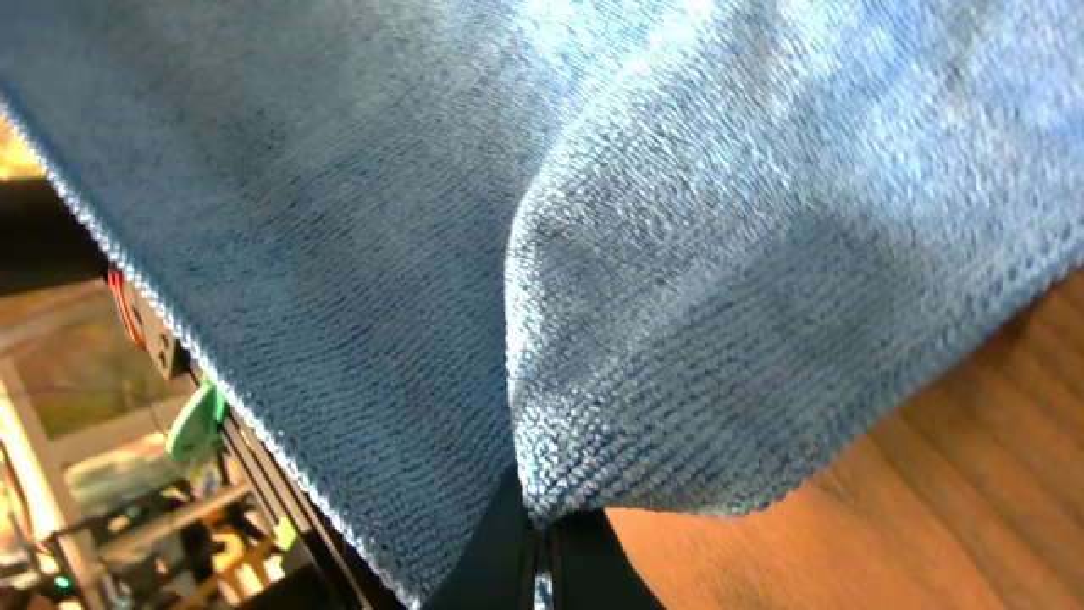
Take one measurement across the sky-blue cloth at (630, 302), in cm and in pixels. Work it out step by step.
Physical size ~ 17.4 cm
Edge pixels: (153, 302), (1025, 302)
Size in the image = 1025 - 153 = 872 px
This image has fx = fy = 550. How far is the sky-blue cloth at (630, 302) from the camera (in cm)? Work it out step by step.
Distance = focal length * physical size / size in the image = 550 * 17.4 / 872 = 11.0 cm
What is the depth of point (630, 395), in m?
0.088
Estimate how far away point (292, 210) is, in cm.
14.1
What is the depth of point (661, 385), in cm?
8.9
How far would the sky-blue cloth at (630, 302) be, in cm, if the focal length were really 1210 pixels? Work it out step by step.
Distance = focal length * physical size / size in the image = 1210 * 17.4 / 872 = 24.1 cm
